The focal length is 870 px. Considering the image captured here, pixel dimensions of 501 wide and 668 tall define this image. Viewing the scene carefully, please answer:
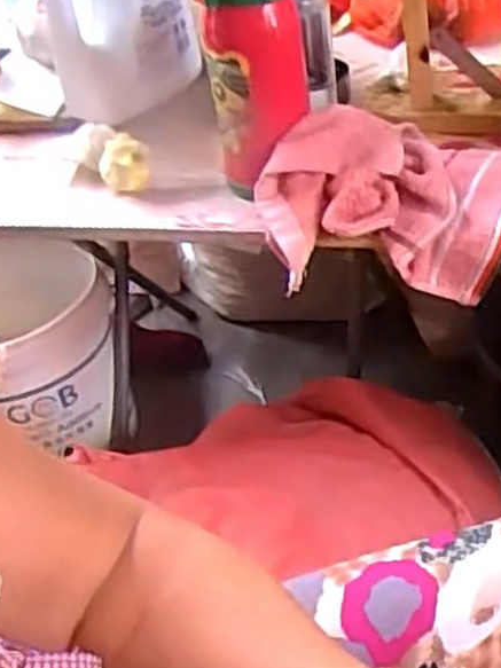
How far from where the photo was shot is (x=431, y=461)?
2.775ft

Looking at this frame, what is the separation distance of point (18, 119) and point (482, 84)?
468mm

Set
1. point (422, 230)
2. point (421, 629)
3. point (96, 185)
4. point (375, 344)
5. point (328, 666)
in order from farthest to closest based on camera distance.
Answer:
point (375, 344) > point (96, 185) > point (422, 230) > point (421, 629) > point (328, 666)

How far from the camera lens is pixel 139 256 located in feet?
5.05

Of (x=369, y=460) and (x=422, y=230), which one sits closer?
(x=422, y=230)

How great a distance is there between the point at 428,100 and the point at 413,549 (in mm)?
495

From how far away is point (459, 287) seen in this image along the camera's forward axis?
0.70 meters

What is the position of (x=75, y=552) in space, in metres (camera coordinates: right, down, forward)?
(-0.074, 0.094, 0.377)

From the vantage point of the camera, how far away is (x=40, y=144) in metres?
0.91

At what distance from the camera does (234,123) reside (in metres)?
0.75

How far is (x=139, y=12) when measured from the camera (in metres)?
0.87

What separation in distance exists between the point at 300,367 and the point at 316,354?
3.5 cm

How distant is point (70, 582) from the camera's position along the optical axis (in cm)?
37.2

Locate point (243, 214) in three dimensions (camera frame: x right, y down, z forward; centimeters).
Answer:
(-0.3, -10.1, 76.3)

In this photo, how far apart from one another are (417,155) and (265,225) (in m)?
0.15

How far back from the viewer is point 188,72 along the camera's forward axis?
92.8 centimetres

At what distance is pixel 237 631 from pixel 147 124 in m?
0.66

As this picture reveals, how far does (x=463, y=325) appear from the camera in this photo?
112.7 centimetres

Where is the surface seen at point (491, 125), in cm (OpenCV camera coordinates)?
(22.7, -19.5, 81.2)

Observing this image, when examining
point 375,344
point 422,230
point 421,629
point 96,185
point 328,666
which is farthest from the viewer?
point 375,344

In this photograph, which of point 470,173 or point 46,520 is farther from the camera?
point 470,173

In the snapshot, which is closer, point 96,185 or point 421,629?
point 421,629

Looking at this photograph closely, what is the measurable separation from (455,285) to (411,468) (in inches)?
8.77
